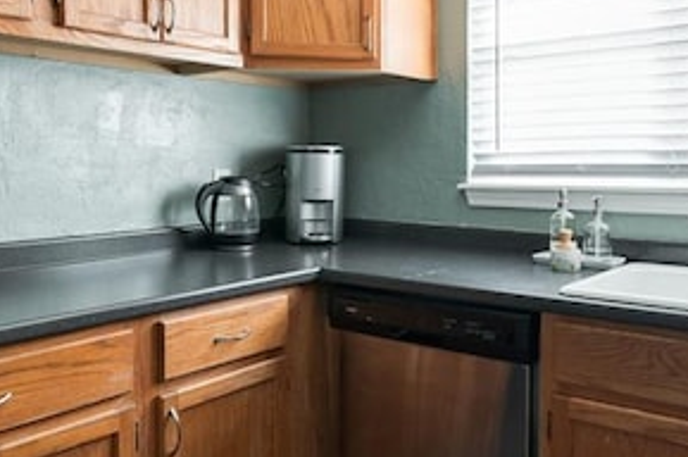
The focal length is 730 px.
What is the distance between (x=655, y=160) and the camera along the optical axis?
2.12 m

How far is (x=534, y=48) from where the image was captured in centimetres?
235

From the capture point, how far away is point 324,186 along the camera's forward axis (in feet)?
8.55

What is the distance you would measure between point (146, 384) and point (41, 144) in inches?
34.2

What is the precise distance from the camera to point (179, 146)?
100.0 inches

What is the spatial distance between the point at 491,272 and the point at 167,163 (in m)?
1.18

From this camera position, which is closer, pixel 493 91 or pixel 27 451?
pixel 27 451

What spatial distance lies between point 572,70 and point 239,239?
1244 millimetres

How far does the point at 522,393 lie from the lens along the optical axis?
172cm

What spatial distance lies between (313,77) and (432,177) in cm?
57

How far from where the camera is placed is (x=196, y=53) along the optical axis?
7.15 feet

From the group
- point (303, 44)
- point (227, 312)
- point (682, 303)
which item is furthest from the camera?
point (303, 44)

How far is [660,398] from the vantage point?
1.53 m

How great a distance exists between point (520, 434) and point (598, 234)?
695 millimetres

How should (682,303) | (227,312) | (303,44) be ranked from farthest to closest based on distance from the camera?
(303,44) → (227,312) → (682,303)

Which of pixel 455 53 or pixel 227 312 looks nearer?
pixel 227 312

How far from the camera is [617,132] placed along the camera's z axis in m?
2.19

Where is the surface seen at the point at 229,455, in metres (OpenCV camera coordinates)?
(-0.28, 0.57, 1.94)

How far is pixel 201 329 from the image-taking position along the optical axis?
1817 millimetres

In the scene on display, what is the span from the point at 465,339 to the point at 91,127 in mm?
1320

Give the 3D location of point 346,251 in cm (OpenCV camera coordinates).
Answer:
(2, 7, 247)

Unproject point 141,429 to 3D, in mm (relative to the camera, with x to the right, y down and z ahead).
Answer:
(-453, 451, 1738)

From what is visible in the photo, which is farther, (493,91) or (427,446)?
(493,91)
